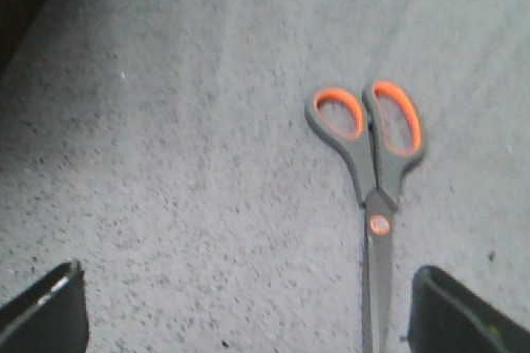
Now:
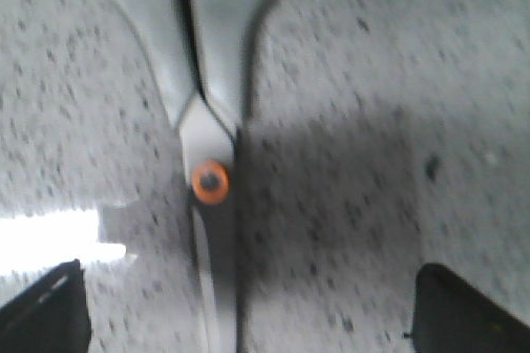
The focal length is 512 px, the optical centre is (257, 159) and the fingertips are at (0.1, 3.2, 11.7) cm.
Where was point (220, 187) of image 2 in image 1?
[385, 227]
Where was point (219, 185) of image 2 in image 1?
[384, 226]
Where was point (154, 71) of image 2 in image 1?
[358, 178]
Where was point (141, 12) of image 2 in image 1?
[356, 153]
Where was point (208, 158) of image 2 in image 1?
[379, 213]
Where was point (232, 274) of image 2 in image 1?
[386, 276]
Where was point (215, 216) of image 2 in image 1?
[380, 241]
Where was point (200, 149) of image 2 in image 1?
[375, 209]
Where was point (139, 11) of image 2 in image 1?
[355, 153]
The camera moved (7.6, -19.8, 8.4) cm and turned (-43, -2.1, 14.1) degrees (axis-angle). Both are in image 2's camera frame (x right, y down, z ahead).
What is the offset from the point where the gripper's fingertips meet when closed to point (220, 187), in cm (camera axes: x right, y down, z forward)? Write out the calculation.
Same point in image 1: (385, 227)
Lens distortion: small
Corrected for the turn = (385, 227) rotated by (43, 2.1, -14.1) degrees = (399, -254)
Parallax in y = -254 - 187 = -441 px
Pixels from centre = -254 - 159 = -413 px
Depth = (focal length * move down - pixels from centre * move ahead) / parallax = (512 * (-19.8) - (-413) * 8.4) / (-441) = (-10137.6 - (-3469.2)) / (-441) = -6668.4 / (-441) = 15.1 cm
Right of the camera = (x - centre x) * depth / focal length = (220 - 257) * 15.1 / 512 = -1.1 cm
Down from the camera = (y - centre y) * depth / focal length = (187 - 159) * 15.1 / 512 = 0.8 cm
From the fingertips = (right, down, depth) - fingertips = (-1.1, 0.8, 15.1) - (0.1, 3.2, 11.7) = (-1.2, -2.4, 3.4) cm
Between the fingers? no
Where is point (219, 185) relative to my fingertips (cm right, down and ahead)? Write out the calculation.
Same point in image 1: (384, 226)
Lens distortion: small
Corrected for the turn = (384, 226) rotated by (43, 2.1, -14.1) degrees = (397, -255)
Parallax in y = -255 - 185 = -440 px
Pixels from centre = -255 - 159 = -414 px
Depth = (focal length * move down - pixels from centre * move ahead) / parallax = (512 * (-19.8) - (-414) * 8.4) / (-440) = (-10137.6 - (-3477.6)) / (-440) = -6660 / (-440) = 15.1 cm
Right of the camera = (x - centre x) * depth / focal length = (219 - 257) * 15.1 / 512 = -1.1 cm
Down from the camera = (y - centre y) * depth / focal length = (185 - 159) * 15.1 / 512 = 0.8 cm
From the fingertips = (right, down, depth) - fingertips = (-1.1, 0.8, 15.1) - (0.1, 3.2, 11.7) = (-1.2, -2.4, 3.4) cm
Between the fingers? no
